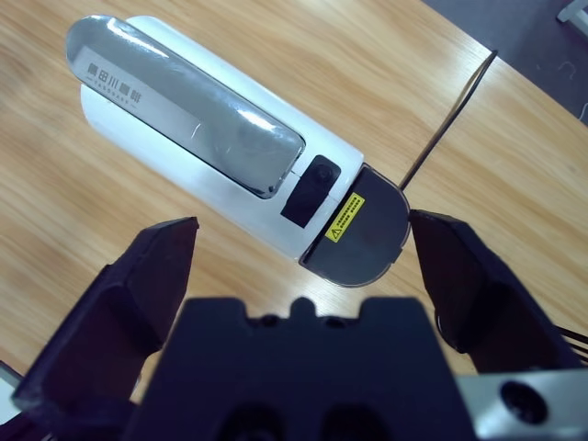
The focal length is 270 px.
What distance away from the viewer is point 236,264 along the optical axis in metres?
0.397

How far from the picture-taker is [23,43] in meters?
0.378

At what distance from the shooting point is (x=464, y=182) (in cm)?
41.1

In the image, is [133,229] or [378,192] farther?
[133,229]

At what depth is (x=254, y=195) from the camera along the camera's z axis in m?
0.185

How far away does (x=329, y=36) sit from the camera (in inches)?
15.81

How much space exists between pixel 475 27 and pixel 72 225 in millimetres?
1637

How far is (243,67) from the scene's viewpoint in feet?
1.301

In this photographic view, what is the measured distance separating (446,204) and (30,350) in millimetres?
653

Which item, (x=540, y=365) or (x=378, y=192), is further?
(x=378, y=192)

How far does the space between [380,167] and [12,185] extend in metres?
0.538

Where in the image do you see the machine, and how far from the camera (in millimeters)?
[203,129], 178 millimeters

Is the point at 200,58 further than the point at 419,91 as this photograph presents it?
No

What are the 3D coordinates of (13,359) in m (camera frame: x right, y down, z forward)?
(-0.427, 0.188, 0.384)

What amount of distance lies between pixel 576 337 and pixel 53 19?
0.943m

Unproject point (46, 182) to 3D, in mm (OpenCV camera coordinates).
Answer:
(-366, -73, 383)

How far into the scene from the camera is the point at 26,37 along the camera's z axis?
378 millimetres

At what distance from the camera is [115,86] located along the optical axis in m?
0.174
